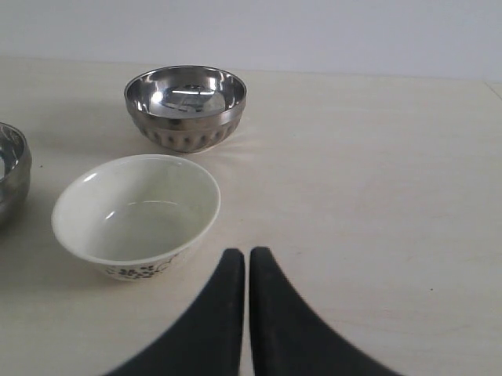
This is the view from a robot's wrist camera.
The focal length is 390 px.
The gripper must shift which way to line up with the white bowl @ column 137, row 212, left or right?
left

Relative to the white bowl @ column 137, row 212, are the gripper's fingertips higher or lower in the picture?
Lower

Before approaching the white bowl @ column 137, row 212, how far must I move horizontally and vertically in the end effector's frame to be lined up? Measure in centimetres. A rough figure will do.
left 10 / down 9

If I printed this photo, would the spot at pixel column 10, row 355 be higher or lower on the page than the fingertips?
Lower

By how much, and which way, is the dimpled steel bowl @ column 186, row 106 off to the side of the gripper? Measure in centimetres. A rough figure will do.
left 7

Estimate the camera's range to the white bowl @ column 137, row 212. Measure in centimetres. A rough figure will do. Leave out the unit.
37

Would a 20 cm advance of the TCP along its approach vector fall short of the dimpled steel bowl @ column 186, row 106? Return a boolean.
True

